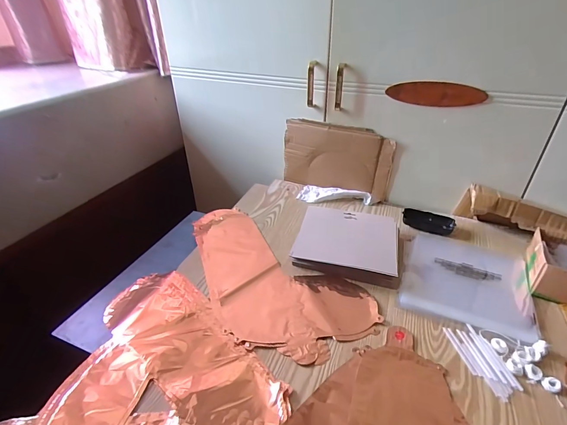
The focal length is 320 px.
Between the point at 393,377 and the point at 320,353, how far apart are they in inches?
4.26

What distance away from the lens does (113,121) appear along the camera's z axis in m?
1.040

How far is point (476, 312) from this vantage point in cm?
55.3

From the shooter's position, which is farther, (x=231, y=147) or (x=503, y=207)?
(x=231, y=147)

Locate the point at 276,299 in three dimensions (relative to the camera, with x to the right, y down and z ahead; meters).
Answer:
(-0.013, 0.155, 0.582)

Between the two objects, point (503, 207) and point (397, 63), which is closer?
point (503, 207)

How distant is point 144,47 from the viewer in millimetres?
1173

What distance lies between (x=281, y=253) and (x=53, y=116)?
73.0 cm

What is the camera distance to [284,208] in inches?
32.52

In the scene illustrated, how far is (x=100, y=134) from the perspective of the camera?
101.7cm

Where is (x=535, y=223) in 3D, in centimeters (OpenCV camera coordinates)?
(53.9, 2.3, 69.5)

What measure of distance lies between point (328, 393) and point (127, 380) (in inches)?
11.14

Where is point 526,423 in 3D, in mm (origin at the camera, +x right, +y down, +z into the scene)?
(309, 269, 413)

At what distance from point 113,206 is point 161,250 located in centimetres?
36.4

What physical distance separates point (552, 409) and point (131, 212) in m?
1.089

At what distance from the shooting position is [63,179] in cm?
93.3

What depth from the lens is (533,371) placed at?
45.9cm

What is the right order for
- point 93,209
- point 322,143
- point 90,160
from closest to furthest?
point 322,143, point 93,209, point 90,160

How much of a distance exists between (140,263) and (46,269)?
26.1cm

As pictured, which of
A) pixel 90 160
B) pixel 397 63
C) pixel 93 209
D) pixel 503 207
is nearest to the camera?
pixel 503 207

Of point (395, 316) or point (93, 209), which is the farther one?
point (93, 209)

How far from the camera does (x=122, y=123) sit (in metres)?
1.068

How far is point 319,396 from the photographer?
0.437 m
